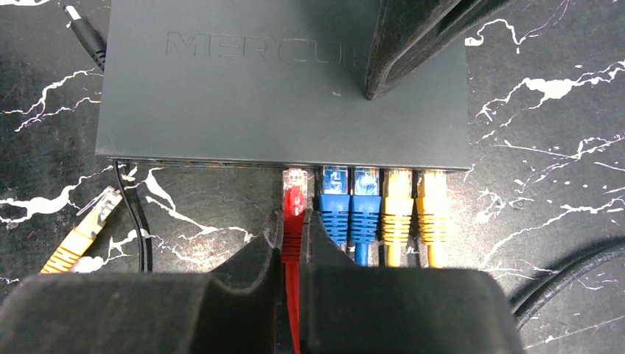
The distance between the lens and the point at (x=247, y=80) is 136 mm.
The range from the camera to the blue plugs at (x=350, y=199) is 145 mm.
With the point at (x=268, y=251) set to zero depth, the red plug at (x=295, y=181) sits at 55 mm.
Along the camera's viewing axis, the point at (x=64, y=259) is 132 mm out.
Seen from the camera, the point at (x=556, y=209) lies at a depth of 168 mm.
